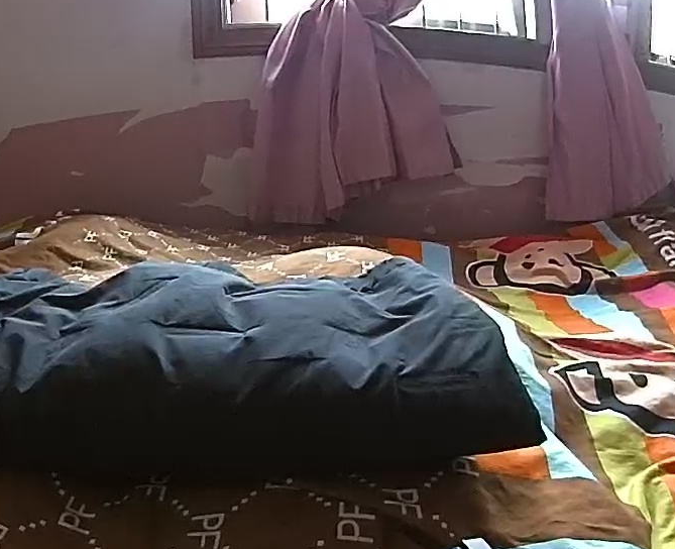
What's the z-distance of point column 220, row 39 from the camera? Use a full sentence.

Along the camera's viewing axis, point column 220, row 39 is 143.3 centimetres out.

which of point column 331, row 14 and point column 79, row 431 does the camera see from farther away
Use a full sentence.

Between point column 331, row 14 and point column 79, row 431, the more distant from the lens is point column 331, row 14.

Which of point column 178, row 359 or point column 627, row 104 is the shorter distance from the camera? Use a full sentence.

Of point column 178, row 359 and point column 627, row 104, nearest the camera position is point column 178, row 359.

